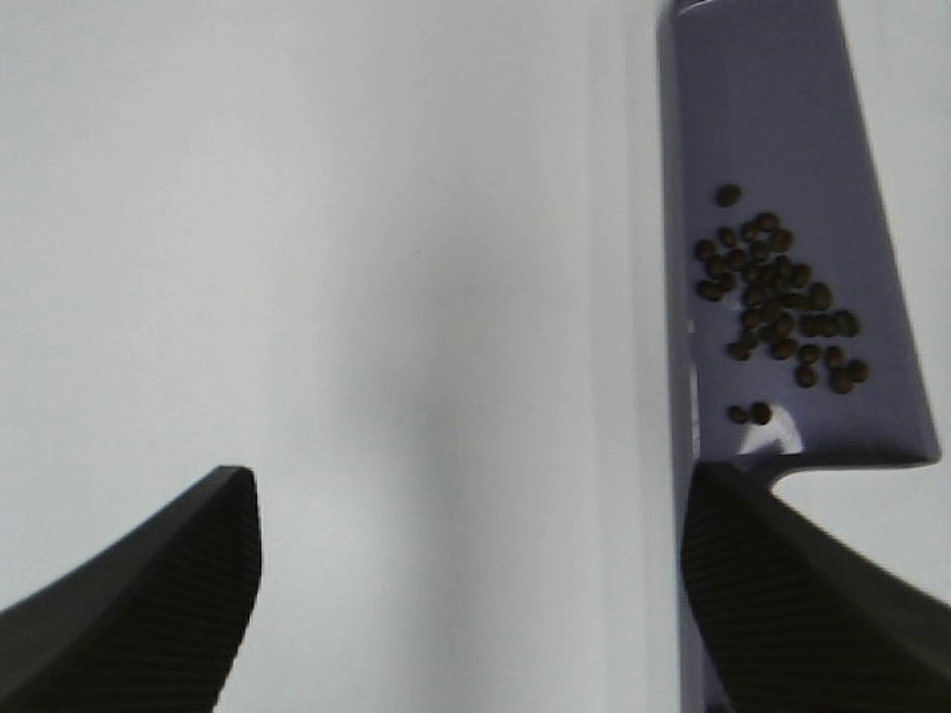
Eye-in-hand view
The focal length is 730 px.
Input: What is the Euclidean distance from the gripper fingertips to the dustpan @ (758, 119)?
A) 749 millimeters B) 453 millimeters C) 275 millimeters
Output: C)
